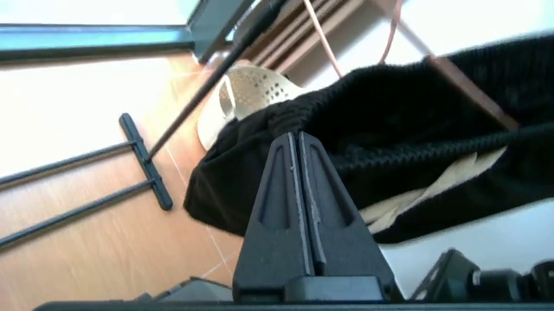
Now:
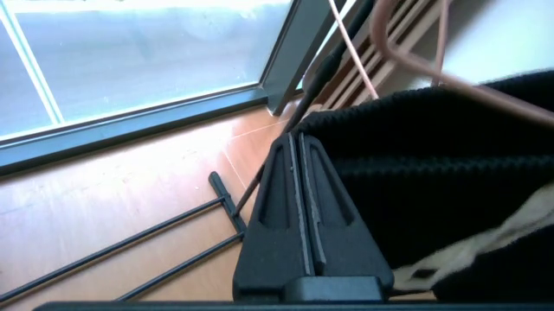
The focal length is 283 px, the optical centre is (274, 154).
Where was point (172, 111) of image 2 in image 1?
[77, 35]
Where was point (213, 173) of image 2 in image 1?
[125, 114]
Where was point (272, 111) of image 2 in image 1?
[197, 58]
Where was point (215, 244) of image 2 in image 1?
[122, 189]
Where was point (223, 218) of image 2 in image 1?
[133, 164]
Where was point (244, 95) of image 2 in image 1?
[168, 34]
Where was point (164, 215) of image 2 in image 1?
[61, 154]
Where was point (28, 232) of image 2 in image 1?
out of view
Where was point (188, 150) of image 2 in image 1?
[95, 85]
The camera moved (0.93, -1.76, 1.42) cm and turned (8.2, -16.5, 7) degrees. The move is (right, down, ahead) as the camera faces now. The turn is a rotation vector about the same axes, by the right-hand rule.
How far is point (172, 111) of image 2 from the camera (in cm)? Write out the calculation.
Same point in image 1: (77, 35)
Lens distortion: small
With the camera's turn undone = (77, 35) rotated by (-8.2, 16.5, -7) degrees = (177, 109)
Parallax in x = 177 - 172 = 5 px, too small to triangulate
Estimated depth: about 127.7 cm
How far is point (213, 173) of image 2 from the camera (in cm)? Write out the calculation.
Same point in image 1: (125, 114)
Lens distortion: small
With the camera's turn undone = (125, 114) rotated by (-8.2, 16.5, -7) degrees = (217, 169)
Parallax in x = 217 - 213 = 4 px, too small to triangulate
Estimated depth: about 120.4 cm
